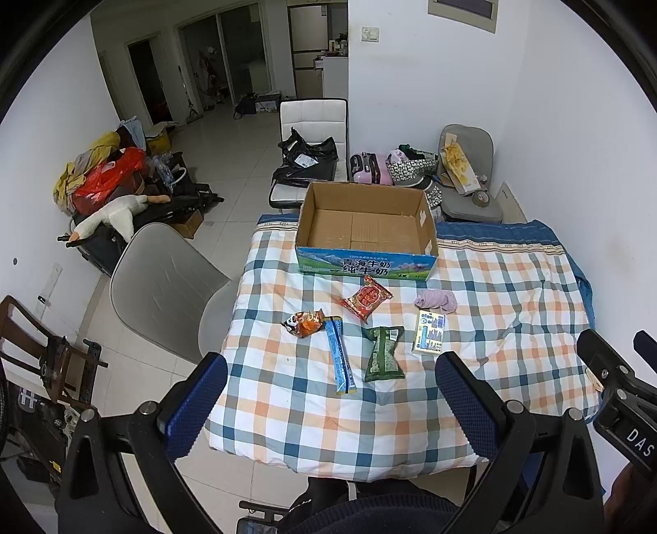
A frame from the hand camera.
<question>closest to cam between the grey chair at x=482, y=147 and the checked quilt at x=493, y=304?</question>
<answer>The checked quilt is in front.</answer>
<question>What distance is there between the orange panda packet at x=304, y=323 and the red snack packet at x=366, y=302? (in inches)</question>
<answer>Around 6.0 inches.</answer>
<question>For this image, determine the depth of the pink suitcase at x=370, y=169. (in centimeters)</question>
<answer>Estimated at 131.6 centimeters.</answer>
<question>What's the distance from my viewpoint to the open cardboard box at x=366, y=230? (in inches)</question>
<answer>Close to 28.8 inches.</answer>
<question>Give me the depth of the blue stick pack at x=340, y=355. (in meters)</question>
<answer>Around 0.502 meters.</answer>
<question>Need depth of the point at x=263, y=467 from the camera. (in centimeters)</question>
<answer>The depth is 93.0 centimeters.</answer>
